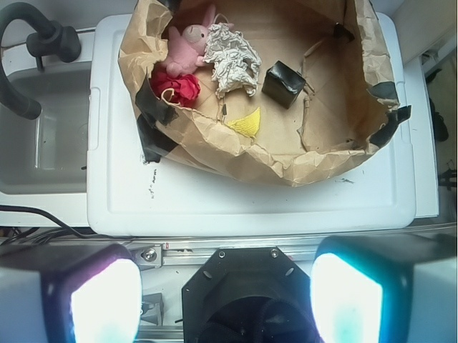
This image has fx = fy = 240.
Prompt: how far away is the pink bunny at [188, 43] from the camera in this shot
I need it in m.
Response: 0.272 metres

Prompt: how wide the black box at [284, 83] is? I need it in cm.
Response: 4.3 centimetres

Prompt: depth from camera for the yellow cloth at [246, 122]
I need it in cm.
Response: 27.1 centimetres

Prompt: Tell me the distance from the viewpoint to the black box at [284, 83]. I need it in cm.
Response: 25.4 centimetres

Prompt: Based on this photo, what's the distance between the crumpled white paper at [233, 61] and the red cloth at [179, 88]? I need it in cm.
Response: 7.0 centimetres

